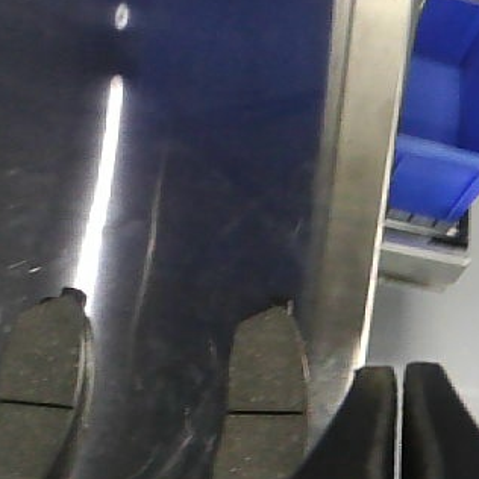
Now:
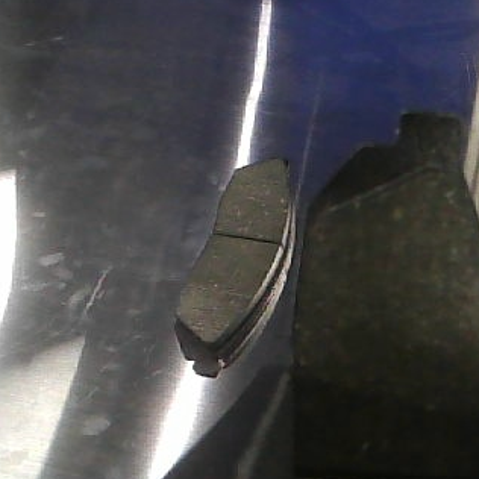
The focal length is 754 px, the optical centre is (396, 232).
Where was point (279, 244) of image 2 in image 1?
[70, 408]
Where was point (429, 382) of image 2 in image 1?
moved
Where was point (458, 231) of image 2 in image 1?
moved
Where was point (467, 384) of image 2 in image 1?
moved
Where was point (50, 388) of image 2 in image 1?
out of view
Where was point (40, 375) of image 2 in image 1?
out of view
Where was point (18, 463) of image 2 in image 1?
out of view
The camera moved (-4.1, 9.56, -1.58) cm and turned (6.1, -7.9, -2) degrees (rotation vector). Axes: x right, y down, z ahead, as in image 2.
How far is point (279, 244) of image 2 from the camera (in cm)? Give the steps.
Match in image 1: (70, 408)
Lens distortion: small
Corrected for the turn = (70, 408) rotated by (-6.1, 7.9, 2) degrees = (173, 475)
Shift in y = 475 - 244 = 231 px
Pixels from centre = 475 - 232 = 243 px
Depth = (focal length * move down - pixels from centre * move ahead) / shift = (754 * 9.56 - 243 * (-1.58)) / 231 = (7208.24 - (-383.94)) / 231 = 7592.18 / 231 = 32.9 cm
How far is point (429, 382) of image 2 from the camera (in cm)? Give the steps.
Match in image 1: it moved, so can't triangulate
Depth by eye ~ 11.5 cm
